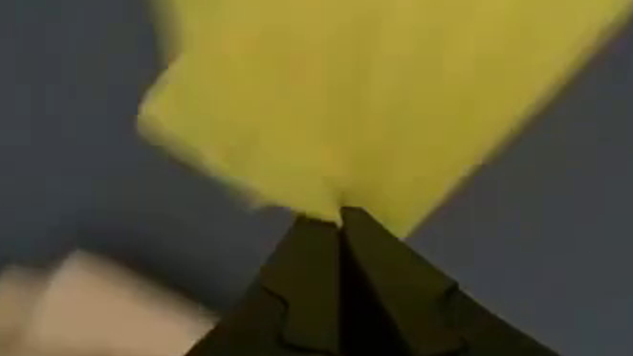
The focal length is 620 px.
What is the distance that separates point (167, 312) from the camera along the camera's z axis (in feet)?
0.59

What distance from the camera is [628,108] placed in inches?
7.17

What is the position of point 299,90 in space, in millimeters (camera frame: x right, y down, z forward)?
(-5, -25, 173)

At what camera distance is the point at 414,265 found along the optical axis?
8.2cm

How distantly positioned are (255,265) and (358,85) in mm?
65

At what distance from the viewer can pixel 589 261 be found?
197 millimetres

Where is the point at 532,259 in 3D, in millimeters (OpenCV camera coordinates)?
(67, 25, 197)

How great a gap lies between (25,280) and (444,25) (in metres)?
0.15

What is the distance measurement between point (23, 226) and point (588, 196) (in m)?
0.17

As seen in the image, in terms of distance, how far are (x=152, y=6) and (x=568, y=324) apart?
162mm

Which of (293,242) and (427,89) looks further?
(427,89)

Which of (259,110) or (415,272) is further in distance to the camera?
(259,110)

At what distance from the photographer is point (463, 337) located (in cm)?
6.4

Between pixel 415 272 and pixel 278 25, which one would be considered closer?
pixel 415 272

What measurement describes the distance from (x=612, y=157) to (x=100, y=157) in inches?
6.01

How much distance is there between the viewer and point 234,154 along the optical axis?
0.18 metres

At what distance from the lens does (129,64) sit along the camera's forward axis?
0.568 ft

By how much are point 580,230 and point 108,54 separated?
0.495 ft

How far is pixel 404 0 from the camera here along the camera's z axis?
164 mm

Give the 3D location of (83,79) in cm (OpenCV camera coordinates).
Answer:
(-6.7, -2.8, 17.4)

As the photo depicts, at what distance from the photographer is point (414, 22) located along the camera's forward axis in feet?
0.54
